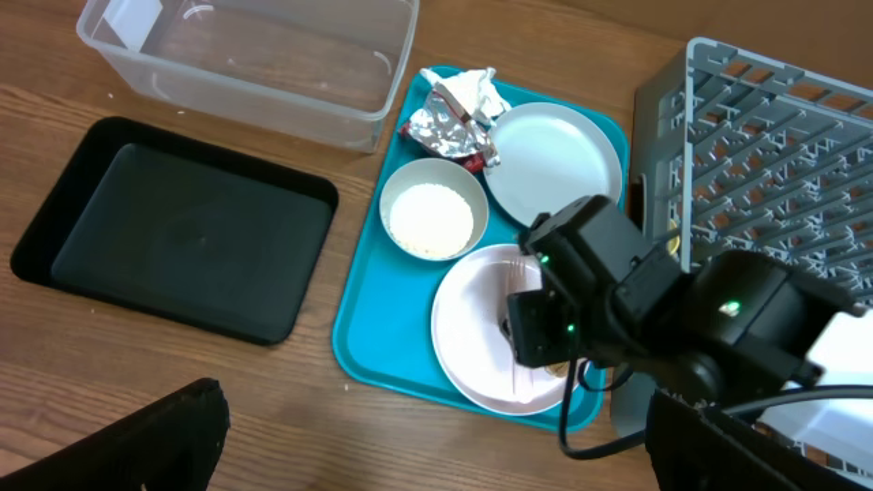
Query: How far to the left or right of where the gripper is pointing is the grey bowl at 426,171? Tell me briefly.
Result: Looks like 14 millimetres to the left.
Query: How far forward along the tool axis does the grey bowl at 426,171 sit relative to the gripper's fingertips? Tell me briefly.
Result: 430 millimetres.
